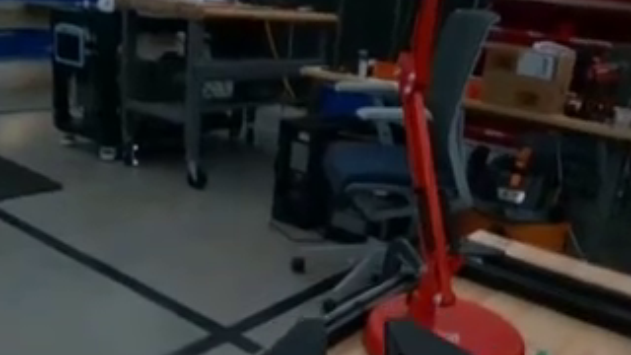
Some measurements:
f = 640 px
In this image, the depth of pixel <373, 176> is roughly 2.58 m.
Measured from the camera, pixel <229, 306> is 2.49 m away.
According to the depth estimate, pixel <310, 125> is 3.26 m from the camera.
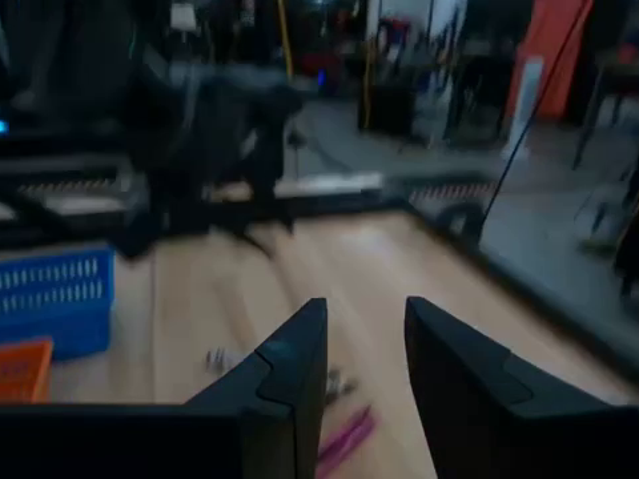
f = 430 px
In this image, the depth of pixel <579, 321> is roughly 0.43 m.
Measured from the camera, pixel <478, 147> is 4.25 m away.
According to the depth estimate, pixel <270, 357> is 0.07 m from the camera.
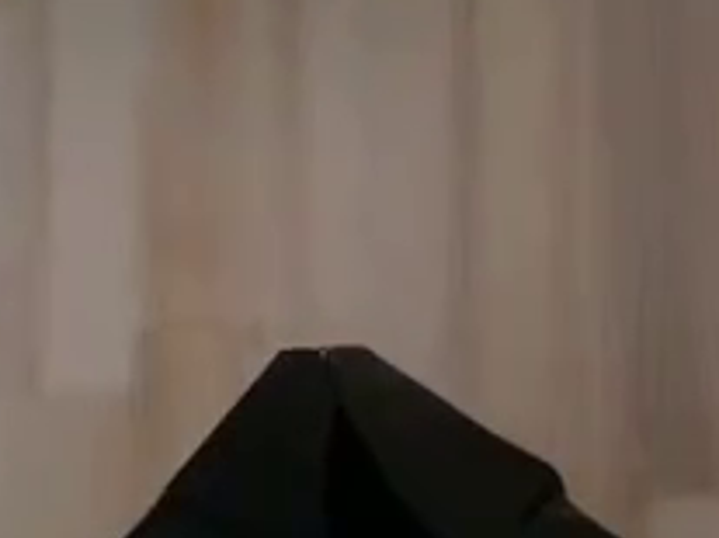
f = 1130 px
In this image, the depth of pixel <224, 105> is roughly 0.23 m.
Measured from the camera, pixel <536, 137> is 0.21 m away.
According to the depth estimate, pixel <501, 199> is 0.21 m from the camera.
